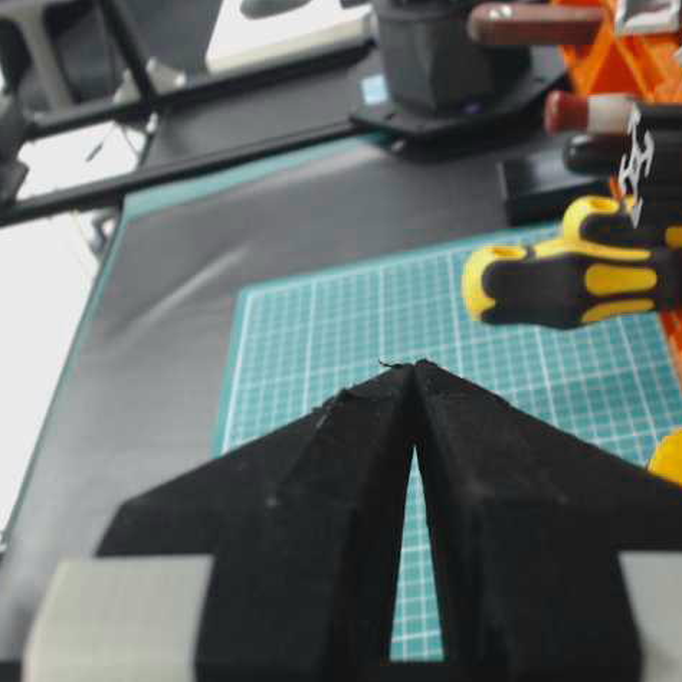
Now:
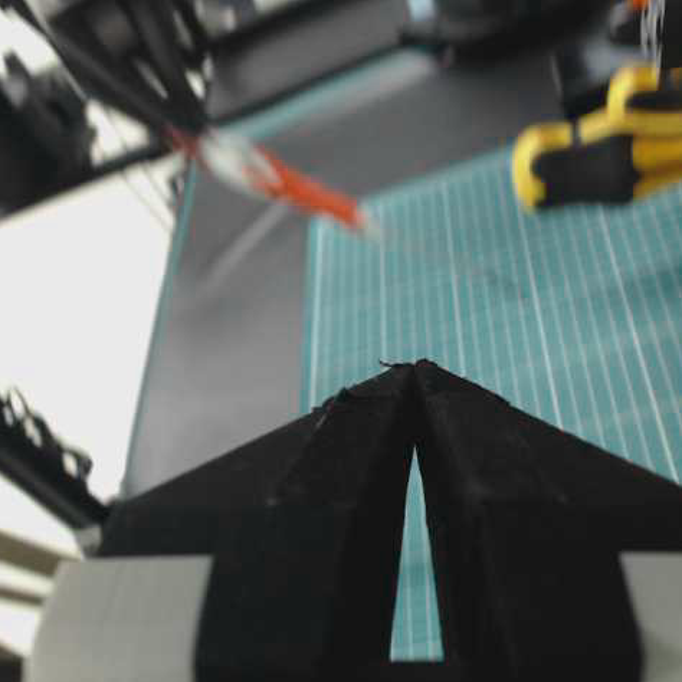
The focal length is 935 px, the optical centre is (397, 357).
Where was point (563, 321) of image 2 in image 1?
hidden
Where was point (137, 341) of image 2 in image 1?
[40, 392]
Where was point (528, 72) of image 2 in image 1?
[474, 174]
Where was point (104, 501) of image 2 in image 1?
out of view
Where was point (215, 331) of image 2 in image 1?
[125, 392]
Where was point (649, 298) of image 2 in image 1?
[578, 414]
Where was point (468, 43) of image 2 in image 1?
[418, 138]
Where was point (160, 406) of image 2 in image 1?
[56, 465]
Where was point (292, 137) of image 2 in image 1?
[231, 204]
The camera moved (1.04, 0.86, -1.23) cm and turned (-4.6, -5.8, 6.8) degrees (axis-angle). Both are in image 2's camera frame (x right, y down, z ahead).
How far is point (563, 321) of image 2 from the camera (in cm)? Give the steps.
Match in image 1: hidden, so can't triangulate
Depth by eye ≈ 52.0 cm
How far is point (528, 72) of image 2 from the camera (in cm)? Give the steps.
Match in image 1: (474, 174)
Lens distortion: small
Without the rotation = (474, 174) rotated by (4.6, 5.8, -6.8) degrees = (545, 78)
Disparity in x = 545 - 528 = 17 px
Pixels from centre = 545 - 397 = 148 px
Depth = (focal length * move right - pixels from centre * move ahead) / disparity = (935 * 1.04 - 148 * (-1.23)) / 17 = (972.4 - (-182.04)) / 17 = 1154.44 / 17 = 67.9 cm
